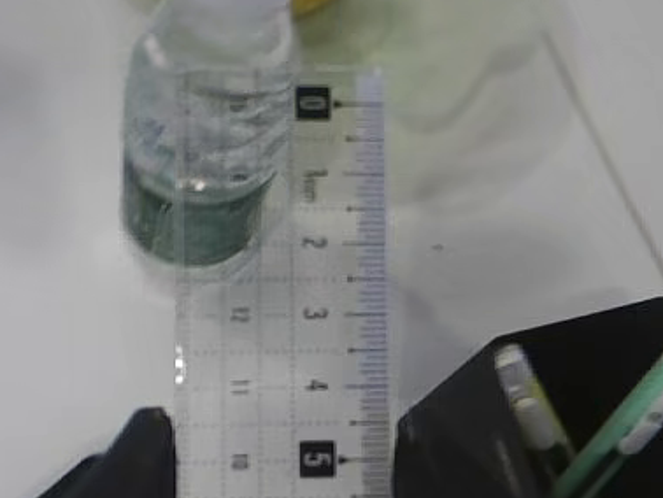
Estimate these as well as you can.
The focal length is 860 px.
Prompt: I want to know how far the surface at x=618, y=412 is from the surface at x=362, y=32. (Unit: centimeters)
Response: about 24.6 cm

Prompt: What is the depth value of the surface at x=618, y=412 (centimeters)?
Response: about 31.1 cm

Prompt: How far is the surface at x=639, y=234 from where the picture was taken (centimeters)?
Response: about 44.9 cm

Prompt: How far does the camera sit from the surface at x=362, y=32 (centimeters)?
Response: about 46.3 cm

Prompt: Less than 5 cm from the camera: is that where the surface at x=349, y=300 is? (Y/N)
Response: N

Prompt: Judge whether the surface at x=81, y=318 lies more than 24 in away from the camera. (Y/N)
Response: N

